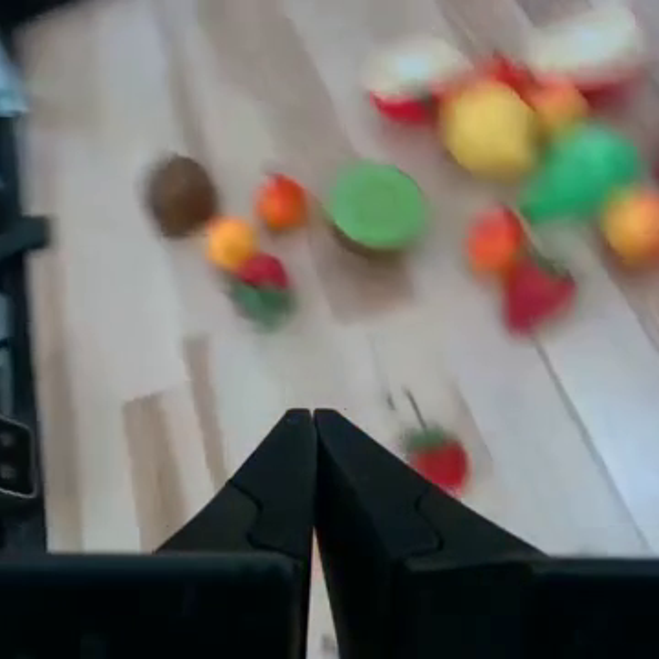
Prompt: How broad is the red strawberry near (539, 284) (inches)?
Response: approx. 1.3 inches

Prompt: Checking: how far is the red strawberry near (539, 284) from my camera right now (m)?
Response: approx. 0.270 meters

